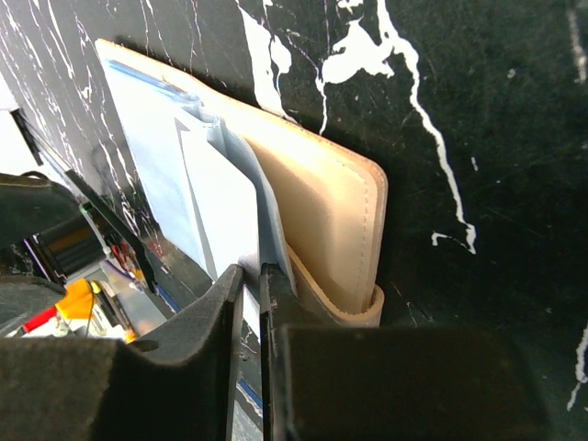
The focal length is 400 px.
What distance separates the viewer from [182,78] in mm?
136

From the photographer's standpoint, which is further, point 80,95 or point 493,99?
point 80,95

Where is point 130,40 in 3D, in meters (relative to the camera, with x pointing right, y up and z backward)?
(-0.068, 0.075, -0.162)

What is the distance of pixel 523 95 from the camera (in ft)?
0.209

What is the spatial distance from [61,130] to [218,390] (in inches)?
14.91

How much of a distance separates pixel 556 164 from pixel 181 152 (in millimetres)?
123

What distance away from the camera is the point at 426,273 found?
0.322ft

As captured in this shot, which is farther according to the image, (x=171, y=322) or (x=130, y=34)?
(x=130, y=34)

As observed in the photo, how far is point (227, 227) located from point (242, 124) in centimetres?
4.1

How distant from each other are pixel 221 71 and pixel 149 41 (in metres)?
0.048

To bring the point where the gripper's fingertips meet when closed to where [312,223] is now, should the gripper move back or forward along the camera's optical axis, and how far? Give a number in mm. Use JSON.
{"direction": "back", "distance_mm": 35}

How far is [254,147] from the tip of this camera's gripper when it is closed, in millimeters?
50

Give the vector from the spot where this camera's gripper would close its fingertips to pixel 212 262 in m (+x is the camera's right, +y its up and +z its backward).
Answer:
(-0.021, 0.000, -0.030)

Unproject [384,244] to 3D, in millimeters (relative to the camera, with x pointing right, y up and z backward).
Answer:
(23, -6, -104)

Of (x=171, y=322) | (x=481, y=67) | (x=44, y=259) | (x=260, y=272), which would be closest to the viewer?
(x=481, y=67)

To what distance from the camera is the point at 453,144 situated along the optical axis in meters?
0.077

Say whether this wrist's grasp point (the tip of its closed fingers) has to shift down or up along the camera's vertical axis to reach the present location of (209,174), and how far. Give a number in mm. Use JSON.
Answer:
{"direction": "up", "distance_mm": 35}

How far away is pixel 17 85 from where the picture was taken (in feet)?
1.503

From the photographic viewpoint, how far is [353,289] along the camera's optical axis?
0.114 m

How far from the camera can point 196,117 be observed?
0.442 ft

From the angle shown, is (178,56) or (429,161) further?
(178,56)

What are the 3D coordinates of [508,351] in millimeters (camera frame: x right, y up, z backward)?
(18, -11, -34)

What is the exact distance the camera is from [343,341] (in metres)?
0.034

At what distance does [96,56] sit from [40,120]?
31.3cm

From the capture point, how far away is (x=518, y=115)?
66 millimetres

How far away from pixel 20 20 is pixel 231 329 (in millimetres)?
318

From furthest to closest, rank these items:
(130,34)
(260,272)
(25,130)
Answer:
(25,130) > (130,34) > (260,272)
